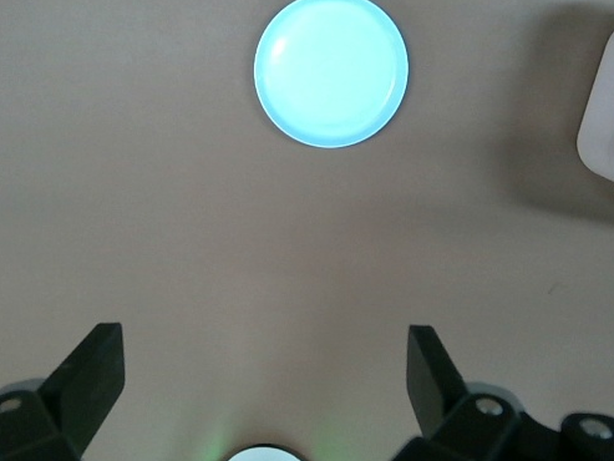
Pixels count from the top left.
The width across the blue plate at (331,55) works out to 19 cm.
